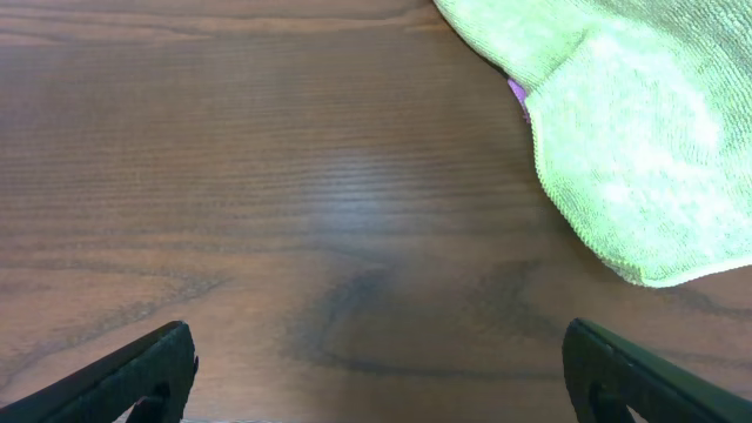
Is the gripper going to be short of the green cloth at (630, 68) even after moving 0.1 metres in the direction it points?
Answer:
Yes.
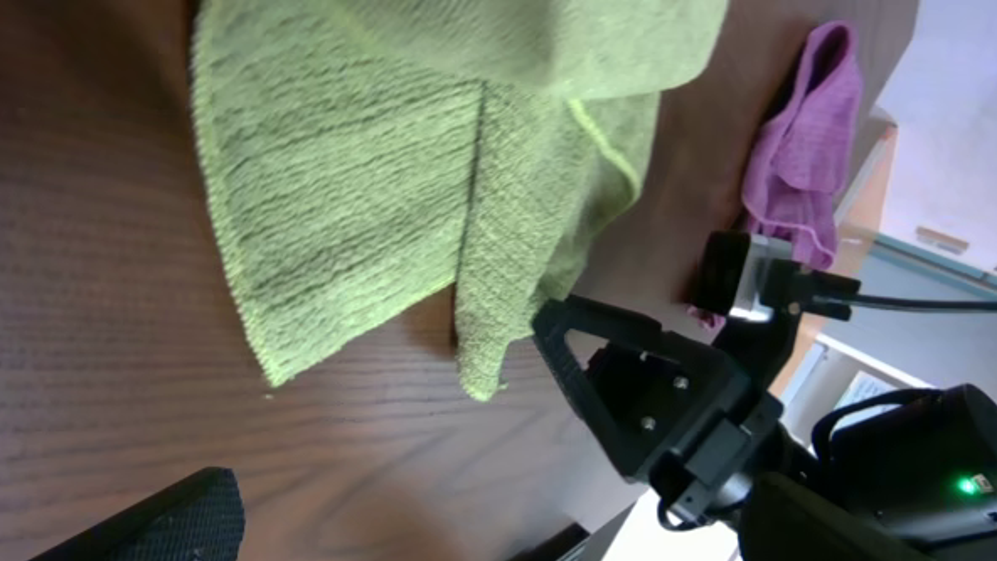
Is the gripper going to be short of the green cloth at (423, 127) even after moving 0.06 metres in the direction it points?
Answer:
Yes.
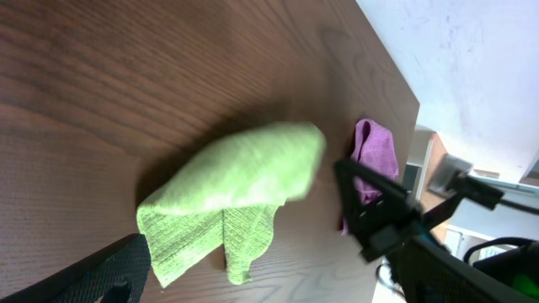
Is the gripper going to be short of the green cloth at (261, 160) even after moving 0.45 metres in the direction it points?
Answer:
No.
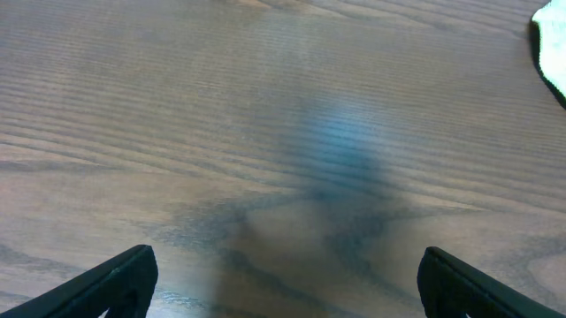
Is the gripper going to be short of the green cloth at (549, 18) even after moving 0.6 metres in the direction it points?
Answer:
No.
